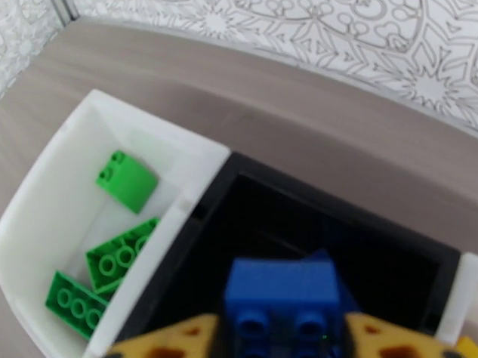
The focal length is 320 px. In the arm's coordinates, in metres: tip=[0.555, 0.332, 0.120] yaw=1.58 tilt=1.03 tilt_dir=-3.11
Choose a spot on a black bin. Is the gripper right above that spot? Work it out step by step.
Black bin: pixel (235, 236)
Spot straight below the gripper: (292, 330)
Error right in the picture ≈ -0.032 m
Error up in the picture ≈ 0.055 m
Picture right, in the arm's axes = (cos(yaw), sin(yaw)) = (cos(1.58), sin(1.58)) = (-0.009, 1.000)
Picture up, in the arm's axes = (-sin(yaw), cos(yaw)) = (-1.000, -0.009)
Move = error right × picture right + error up × picture up = -0.032 × (-0.009, 1.000) + 0.055 × (-1.000, -0.009) = (-0.055, -0.032) m
Goal = tip + move = (0.555, 0.332) + (-0.055, -0.032) = (0.500, 0.300) m
Length of the move = √((-0.055)² + (-0.032)²) = 0.064 m
Lined up (within 0.02 m)? 0.064 ≥ 0.02, so no
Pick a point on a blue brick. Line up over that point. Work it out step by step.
Blue brick: pixel (282, 296)
Spot straight below the gripper: (292, 330)
Error right in the picture ≈ -0.002 m
Error up in the picture ≈ 0.010 m
Picture right, in the arm's axes = (cos(yaw), sin(yaw)) = (cos(1.58), sin(1.58)) = (-0.009, 1.000)
Picture up, in the arm's axes = (-sin(yaw), cos(yaw)) = (-1.000, -0.009)
Move = error right × picture right + error up × picture up = -0.002 × (-0.009, 1.000) + 0.010 × (-1.000, -0.009) = (-0.010, -0.002) m
Goal = tip + move = (0.555, 0.332) + (-0.010, -0.002) = (0.545, 0.330) m
Length of the move = √((-0.010)² + (-0.002)²) = 0.010 m
Already lined up (within 0.02 m)? 0.010 < 0.02, so yes
